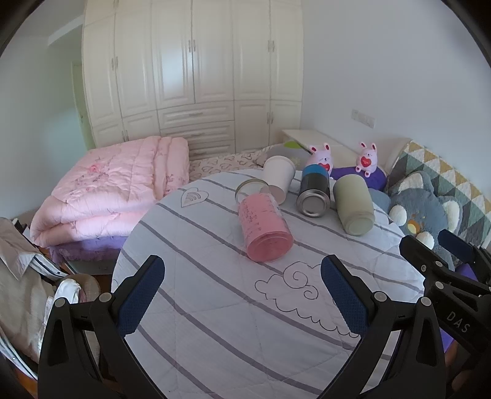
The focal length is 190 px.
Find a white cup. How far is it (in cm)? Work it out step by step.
Location: (278, 173)
Edge pixels: (263, 173), (290, 184)
Apparent span = √((290 - 263)² + (184 - 173)²) = 29 px
Physical span ≈ 6.1 cm
Depth = focal length · physical span / apparent span = 190 · 6.1 / 29 = 40.0 cm
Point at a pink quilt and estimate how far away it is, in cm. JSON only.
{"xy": [111, 187], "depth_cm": 74.5}
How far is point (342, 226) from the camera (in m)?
0.322
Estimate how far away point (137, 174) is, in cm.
86.6
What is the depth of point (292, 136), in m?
1.565
